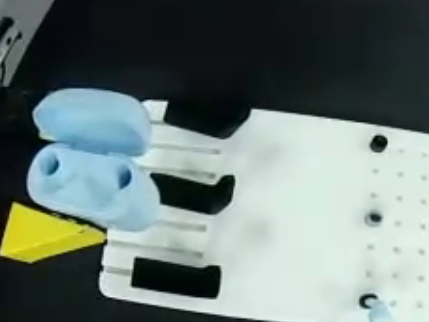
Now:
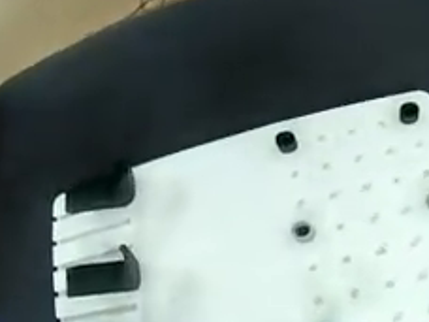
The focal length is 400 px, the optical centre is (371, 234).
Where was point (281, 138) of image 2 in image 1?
[376, 139]
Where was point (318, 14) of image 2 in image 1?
[423, 46]
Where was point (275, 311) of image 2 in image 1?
[332, 271]
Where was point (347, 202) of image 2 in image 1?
[408, 207]
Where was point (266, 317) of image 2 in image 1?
[323, 273]
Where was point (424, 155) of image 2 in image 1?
out of view
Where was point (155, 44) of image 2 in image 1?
[276, 3]
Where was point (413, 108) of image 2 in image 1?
out of view
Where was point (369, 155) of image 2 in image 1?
out of view
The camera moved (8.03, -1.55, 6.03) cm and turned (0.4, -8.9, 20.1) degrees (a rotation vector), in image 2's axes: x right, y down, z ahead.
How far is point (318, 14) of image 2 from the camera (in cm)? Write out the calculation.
In image 1: (423, 46)
Lens distortion: too large to triangulate
Depth by eye ≈ 28.2 cm
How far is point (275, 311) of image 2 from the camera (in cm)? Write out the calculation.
In image 1: (332, 271)
Lens distortion: small
Corrected for the turn = (332, 271) rotated by (-0.4, 8.9, -20.1) degrees = (409, 274)
Shift in x = 409 - 275 = 134 px
Pixels from centre = 409 - 371 = 38 px
Depth = (focal length * move right - pixels from centre * move ahead) / shift = (400 * 8.03 - 38 * 6.03) / 134 = (3212 - 229.14) / 134 = 2982.86 / 134 = 22.3 cm
